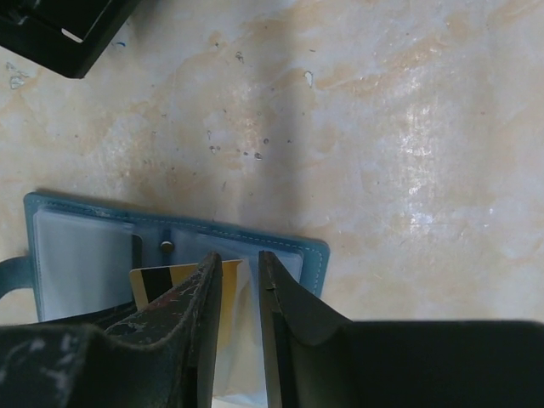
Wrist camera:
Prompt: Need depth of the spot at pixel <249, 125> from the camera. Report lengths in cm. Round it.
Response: Around 16 cm.

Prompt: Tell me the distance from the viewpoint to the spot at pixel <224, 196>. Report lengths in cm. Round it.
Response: Around 17 cm.

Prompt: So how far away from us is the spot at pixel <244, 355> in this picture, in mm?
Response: Around 200 mm.

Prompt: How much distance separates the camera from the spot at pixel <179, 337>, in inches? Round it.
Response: Around 3 in.

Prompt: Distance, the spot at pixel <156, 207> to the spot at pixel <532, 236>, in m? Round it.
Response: Around 0.17 m.

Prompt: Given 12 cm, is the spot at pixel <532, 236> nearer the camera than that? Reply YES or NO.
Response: NO.

